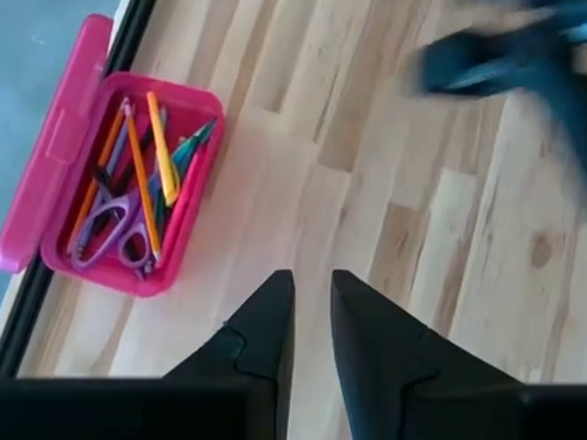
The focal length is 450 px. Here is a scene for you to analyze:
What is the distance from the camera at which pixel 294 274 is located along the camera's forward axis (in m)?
0.452

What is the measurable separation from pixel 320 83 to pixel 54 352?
403mm

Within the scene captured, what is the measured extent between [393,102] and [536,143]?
0.150 m

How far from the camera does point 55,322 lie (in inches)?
18.05

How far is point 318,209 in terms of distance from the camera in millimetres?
462

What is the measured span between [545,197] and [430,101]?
0.490 feet

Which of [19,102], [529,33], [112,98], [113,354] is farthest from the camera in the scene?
[19,102]

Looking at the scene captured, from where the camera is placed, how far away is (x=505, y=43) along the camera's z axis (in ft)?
0.698

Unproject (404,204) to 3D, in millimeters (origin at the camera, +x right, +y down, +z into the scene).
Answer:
(113, -16, 458)

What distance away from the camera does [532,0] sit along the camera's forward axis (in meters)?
0.208

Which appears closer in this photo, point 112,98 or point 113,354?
point 113,354

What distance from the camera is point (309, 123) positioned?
18.89 inches

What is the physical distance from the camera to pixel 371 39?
49.3 centimetres

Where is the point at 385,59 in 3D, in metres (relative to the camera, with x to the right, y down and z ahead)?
(0.100, -0.175, 0.487)

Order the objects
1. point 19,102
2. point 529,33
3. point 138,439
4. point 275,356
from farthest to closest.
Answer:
point 19,102 → point 529,33 → point 275,356 → point 138,439

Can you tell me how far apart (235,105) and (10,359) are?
35.7cm

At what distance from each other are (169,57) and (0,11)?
1446 mm

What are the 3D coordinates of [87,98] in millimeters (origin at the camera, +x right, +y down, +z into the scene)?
(-166, -98, 349)

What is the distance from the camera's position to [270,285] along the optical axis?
9.5 centimetres

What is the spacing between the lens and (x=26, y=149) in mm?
1397

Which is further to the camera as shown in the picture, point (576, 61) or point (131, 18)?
point (131, 18)

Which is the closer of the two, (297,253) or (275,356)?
(275,356)

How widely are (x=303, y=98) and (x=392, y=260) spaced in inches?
7.78
